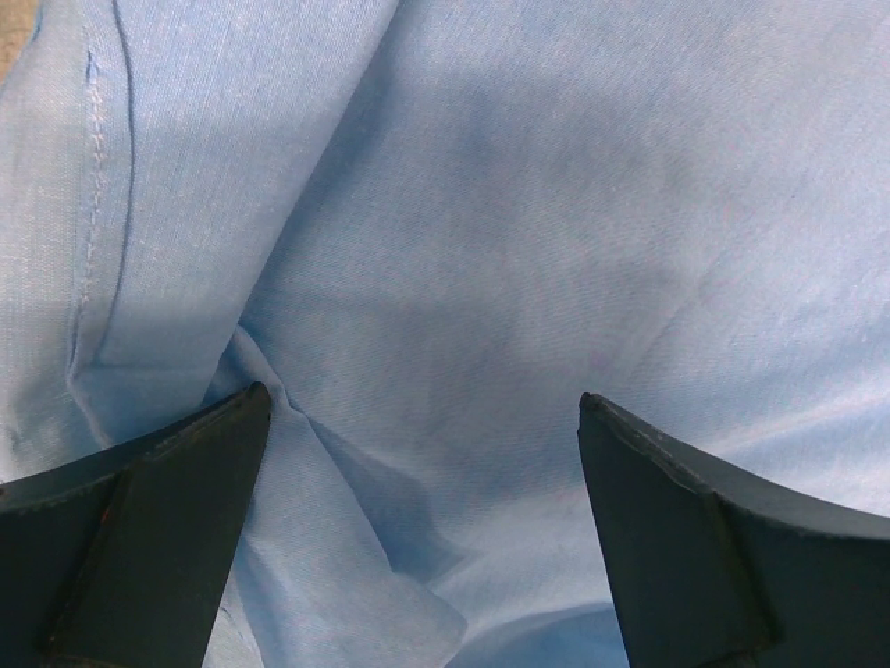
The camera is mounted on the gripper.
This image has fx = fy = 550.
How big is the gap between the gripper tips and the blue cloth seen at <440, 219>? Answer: It measures 4.9cm.
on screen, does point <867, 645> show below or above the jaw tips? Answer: In the shot, point <867, 645> is below the jaw tips.
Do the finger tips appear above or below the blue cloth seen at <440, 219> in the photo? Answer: In the photo, the finger tips are below the blue cloth seen at <440, 219>.
